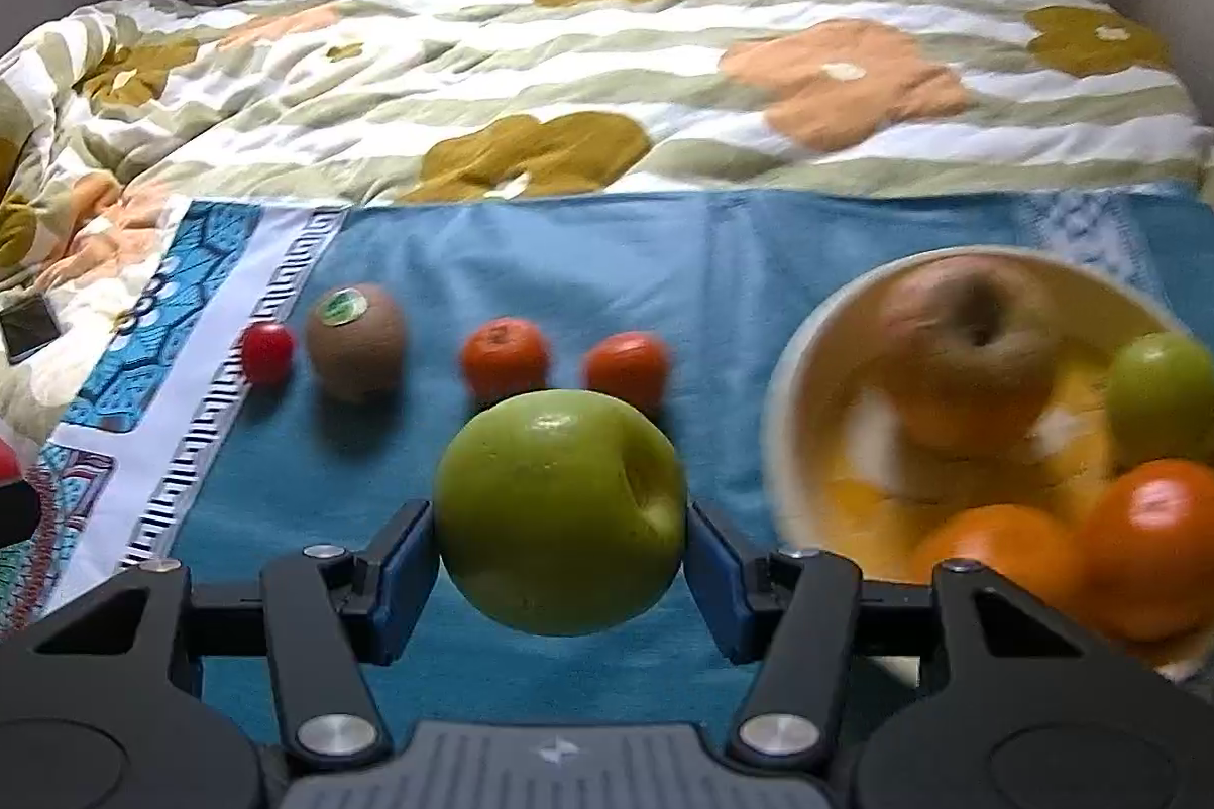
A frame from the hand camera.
Is the green apple located at <561, 511>'s width bigger than 0.02 metres? Reply YES or NO.
Answer:
YES.
At what distance from the camera does the bowl located at <788, 365> appear in metres? Reply in plain English.
Answer:
Its depth is about 0.269 metres.
